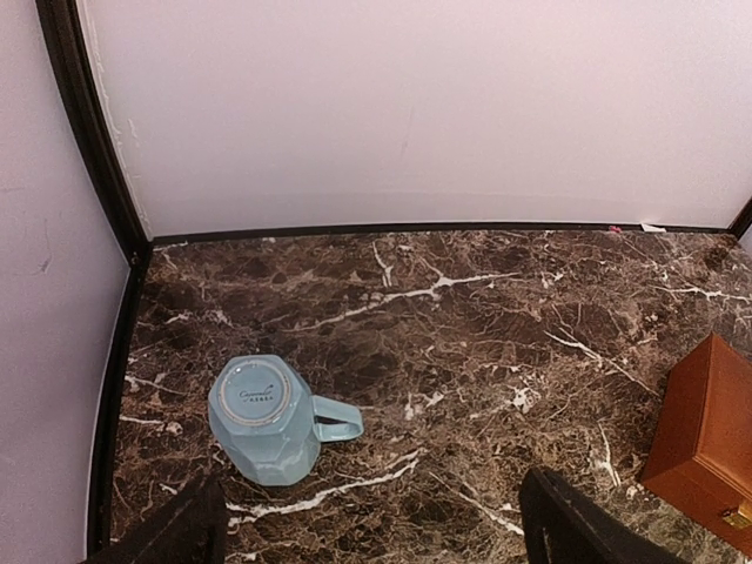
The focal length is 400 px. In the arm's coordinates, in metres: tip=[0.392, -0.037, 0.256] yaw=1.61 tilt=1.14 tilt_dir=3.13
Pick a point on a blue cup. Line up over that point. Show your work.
Blue cup: at (268, 418)
Where the gripper would land: (343, 551)
Gap right in the image: about -0.051 m
Gap up in the image: about 0.072 m
Image right, in the arm's axes = (cos(yaw), sin(yaw)) = (cos(1.61), sin(1.61)) = (-0.039, 0.999)
Image up, in the arm's axes = (-sin(yaw), cos(yaw)) = (-0.999, -0.039)
Move = gap right * image right + gap up * image up = -0.051 * (-0.039, 0.999) + 0.072 * (-0.999, -0.039) = (-0.070, -0.054) m
Target = tip + move = (0.392, -0.037) + (-0.070, -0.054) = (0.322, -0.091) m
Distance to move = sqrt((-0.070)^2 + (-0.054)^2) = 0.088 m
Already lined up (within 0.02 m)? 0.088 >= 0.02, so no
